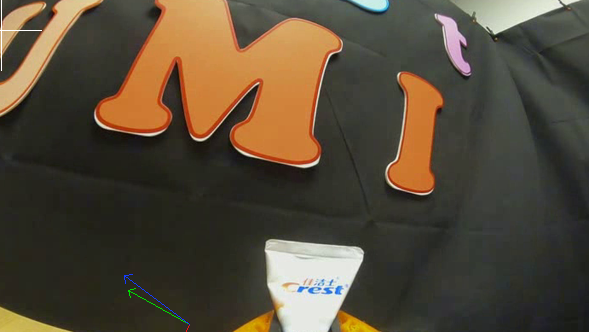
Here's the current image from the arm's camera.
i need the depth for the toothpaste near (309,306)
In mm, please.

108 mm.

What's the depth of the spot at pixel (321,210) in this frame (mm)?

472 mm.

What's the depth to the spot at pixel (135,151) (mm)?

338 mm.

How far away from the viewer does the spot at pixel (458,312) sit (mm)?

552 mm.

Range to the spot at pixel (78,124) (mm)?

299 mm.

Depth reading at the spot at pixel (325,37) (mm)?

515 mm.

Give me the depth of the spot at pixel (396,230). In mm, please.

567 mm.

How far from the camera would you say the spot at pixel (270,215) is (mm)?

423 mm.

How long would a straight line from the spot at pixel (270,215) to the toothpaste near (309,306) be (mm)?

319 mm.

